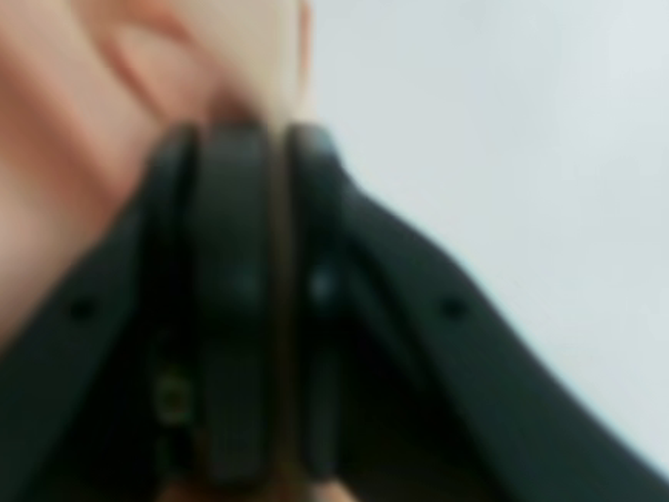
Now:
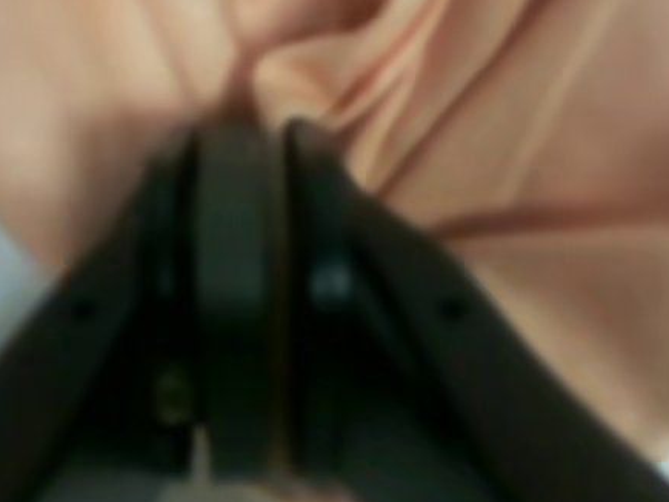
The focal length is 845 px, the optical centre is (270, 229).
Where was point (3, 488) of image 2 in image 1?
on the gripper
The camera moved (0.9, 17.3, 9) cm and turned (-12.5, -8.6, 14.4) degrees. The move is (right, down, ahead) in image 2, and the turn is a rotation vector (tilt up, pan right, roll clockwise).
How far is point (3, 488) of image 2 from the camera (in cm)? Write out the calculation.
Same point in image 1: it moves with the camera, so can't triangulate
Depth by eye ≈ 6.2 cm
